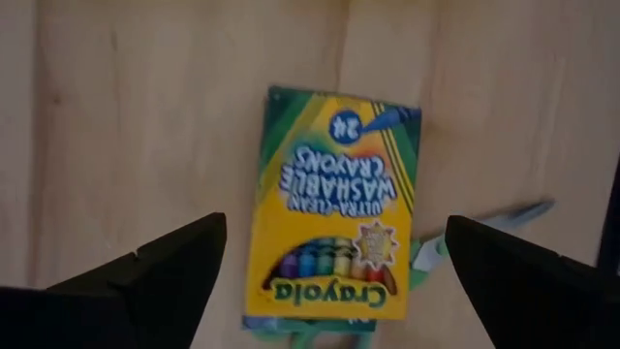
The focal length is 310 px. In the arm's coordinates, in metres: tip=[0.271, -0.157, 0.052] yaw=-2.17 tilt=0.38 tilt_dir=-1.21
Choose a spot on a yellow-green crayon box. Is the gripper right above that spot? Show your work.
Yellow-green crayon box: at (327, 268)
Going straight down, the gripper lands at: (315, 213)
Offset right in the picture ≈ 0.006 m
Offset up in the picture ≈ -0.026 m
Picture right, in the arm's axes = (cos(yaw), sin(yaw)) = (cos(-2.17), sin(-2.17)) = (-0.564, -0.826)
Picture up, in the arm's axes = (-sin(yaw), cos(yaw)) = (0.826, -0.564)
Move = offset right × picture right + offset up × picture up = 0.006 × (-0.564, -0.826) + (-0.026) × (0.826, -0.564) = (-0.025, 0.010) m
Target = tip + move = (0.271, -0.157) + (-0.025, 0.010) = (0.246, -0.147) m
Length of the move = √((-0.025)² + 0.010²) = 0.027 m
Lined up (within 0.02 m)? 0.027 ≥ 0.02, so no
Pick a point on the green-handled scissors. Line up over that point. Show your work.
Green-handled scissors: at (429, 250)
Going straight down, the gripper lands at: (315, 213)
Offset right in the picture ≈ 0.084 m
Offset up in the picture ≈ -0.032 m
Picture right, in the arm's axes = (cos(yaw), sin(yaw)) = (cos(-2.17), sin(-2.17)) = (-0.564, -0.826)
Picture up, in the arm's axes = (-sin(yaw), cos(yaw)) = (0.826, -0.564)
Move = offset right × picture right + offset up × picture up = 0.084 × (-0.564, -0.826) + (-0.032) × (0.826, -0.564) = (-0.074, -0.051) m
Target = tip + move = (0.271, -0.157) + (-0.074, -0.051) = (0.197, -0.208) m
Length of the move = √((-0.074)² + (-0.051)²) = 0.090 m
Lined up to begin with (within 0.02 m)? 0.090 ≥ 0.02, so no
